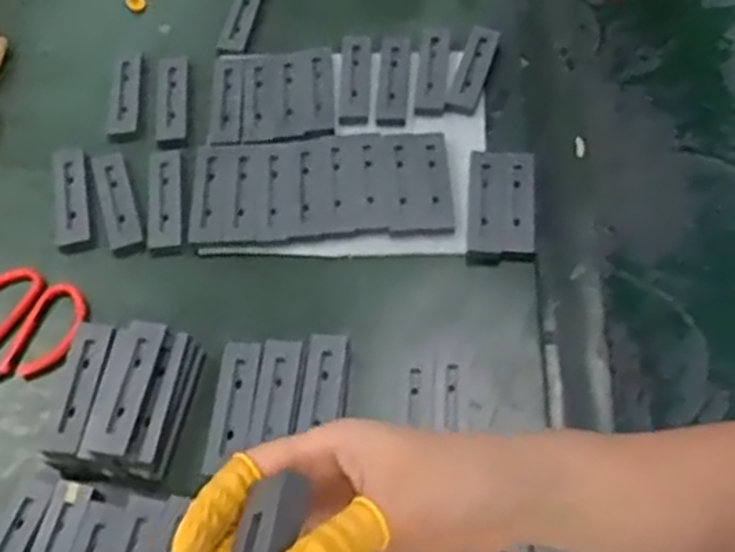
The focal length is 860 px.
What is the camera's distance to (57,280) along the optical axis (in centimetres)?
76.6

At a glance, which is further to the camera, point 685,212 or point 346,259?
point 685,212

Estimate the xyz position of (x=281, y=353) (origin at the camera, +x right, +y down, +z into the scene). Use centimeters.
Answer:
(-6.8, 6.2, 68.7)

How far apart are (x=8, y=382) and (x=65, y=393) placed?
0.173ft

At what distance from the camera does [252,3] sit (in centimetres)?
91.3

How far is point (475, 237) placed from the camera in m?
0.755

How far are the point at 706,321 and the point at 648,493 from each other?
4.093 ft

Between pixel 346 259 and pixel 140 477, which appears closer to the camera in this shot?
pixel 140 477

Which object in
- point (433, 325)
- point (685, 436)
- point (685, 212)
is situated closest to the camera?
point (685, 436)

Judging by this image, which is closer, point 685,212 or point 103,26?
point 103,26

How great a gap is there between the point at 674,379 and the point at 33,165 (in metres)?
1.129

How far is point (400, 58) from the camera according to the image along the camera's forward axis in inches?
33.62

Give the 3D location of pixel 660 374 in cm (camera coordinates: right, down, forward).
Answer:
(51.5, 17.2, 150.1)

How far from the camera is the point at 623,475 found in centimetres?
38.0

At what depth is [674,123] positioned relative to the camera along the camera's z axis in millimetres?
1687

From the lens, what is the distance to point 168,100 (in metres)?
0.846

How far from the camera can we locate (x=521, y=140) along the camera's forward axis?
81.8cm

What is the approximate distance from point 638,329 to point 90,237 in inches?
41.36

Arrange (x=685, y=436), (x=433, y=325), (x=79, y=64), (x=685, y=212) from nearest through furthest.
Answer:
(x=685, y=436) < (x=433, y=325) < (x=79, y=64) < (x=685, y=212)

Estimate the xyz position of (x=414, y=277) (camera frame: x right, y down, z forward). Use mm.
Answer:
(41, 1, 743)

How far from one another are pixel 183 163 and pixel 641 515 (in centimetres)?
56.1

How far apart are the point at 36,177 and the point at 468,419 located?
460mm

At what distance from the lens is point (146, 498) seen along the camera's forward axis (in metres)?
0.657
